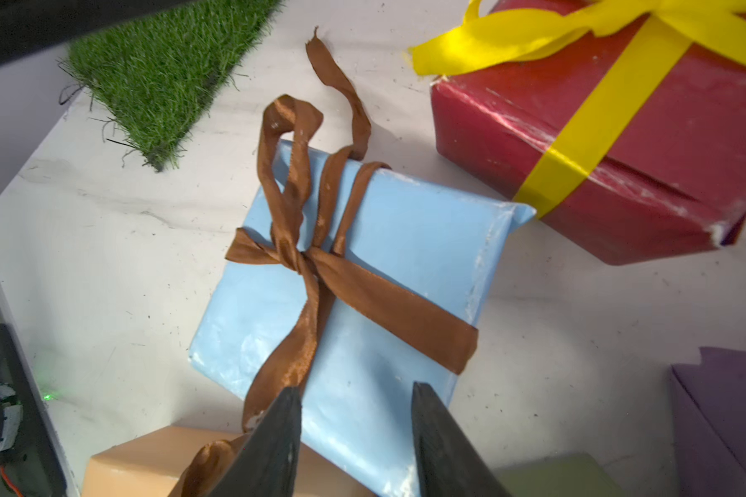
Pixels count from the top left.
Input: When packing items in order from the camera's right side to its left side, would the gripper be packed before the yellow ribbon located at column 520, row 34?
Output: No.
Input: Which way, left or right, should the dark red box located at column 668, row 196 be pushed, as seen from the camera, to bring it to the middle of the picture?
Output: Left.
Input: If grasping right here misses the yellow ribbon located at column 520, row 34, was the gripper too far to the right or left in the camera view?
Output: Left.
